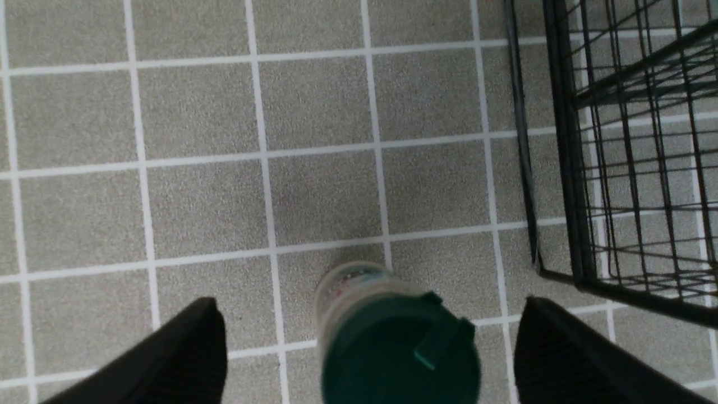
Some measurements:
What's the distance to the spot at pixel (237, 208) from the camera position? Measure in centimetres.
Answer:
In camera coordinates, the spot at pixel (237, 208) has a depth of 25.7cm.
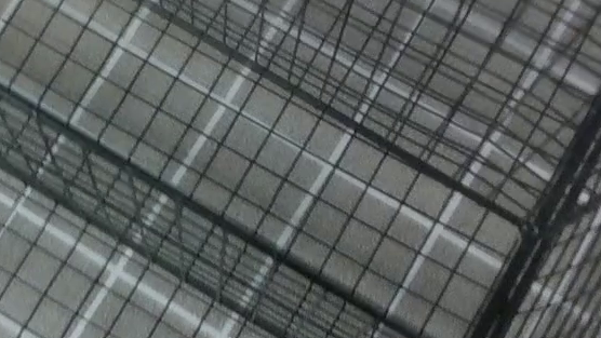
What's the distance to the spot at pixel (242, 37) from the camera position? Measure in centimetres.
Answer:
In camera coordinates, the spot at pixel (242, 37) has a depth of 42.4cm.
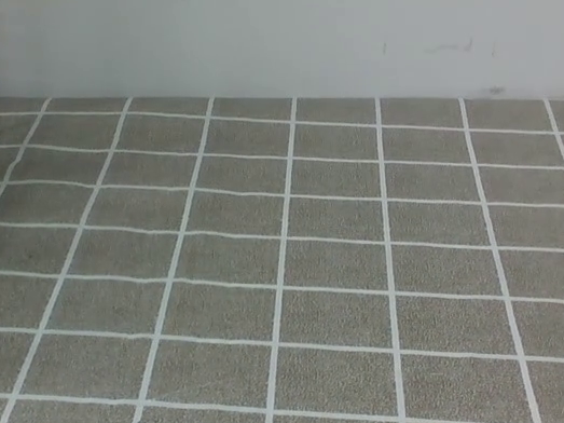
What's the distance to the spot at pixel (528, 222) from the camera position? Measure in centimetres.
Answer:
In camera coordinates, the spot at pixel (528, 222) has a depth of 48.9cm.
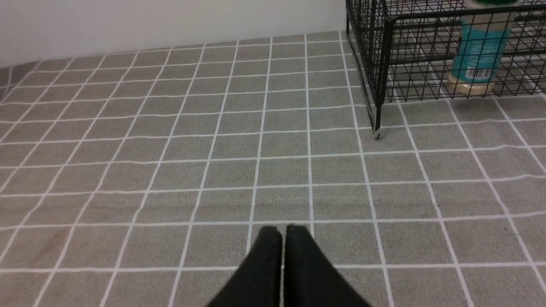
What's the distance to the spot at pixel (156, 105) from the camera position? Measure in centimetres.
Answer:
In camera coordinates, the spot at pixel (156, 105) has a depth of 51.2cm.
